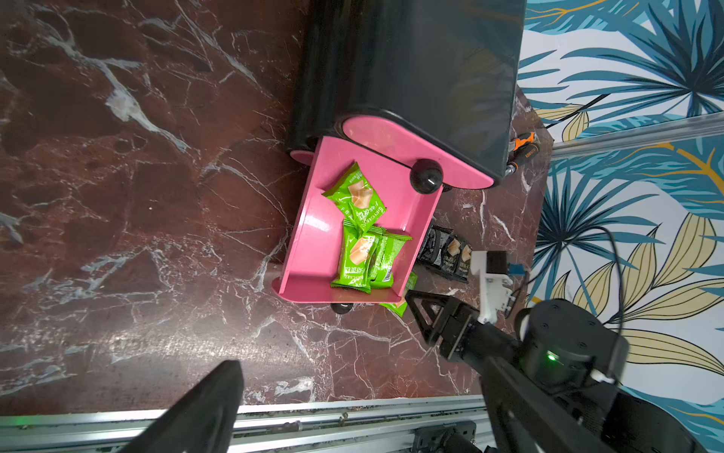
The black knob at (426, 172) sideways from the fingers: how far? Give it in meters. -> 0.059 right
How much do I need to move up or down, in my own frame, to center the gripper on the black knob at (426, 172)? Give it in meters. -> 0.025 up
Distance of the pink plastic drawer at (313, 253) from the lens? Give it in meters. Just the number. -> 0.301
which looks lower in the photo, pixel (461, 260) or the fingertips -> the fingertips
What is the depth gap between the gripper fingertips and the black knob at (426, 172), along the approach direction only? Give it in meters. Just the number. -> 0.162
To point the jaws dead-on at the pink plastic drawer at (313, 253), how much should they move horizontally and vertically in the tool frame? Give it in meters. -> 0.056 left, then 0.076 down
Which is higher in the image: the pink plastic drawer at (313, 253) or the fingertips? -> the pink plastic drawer at (313, 253)
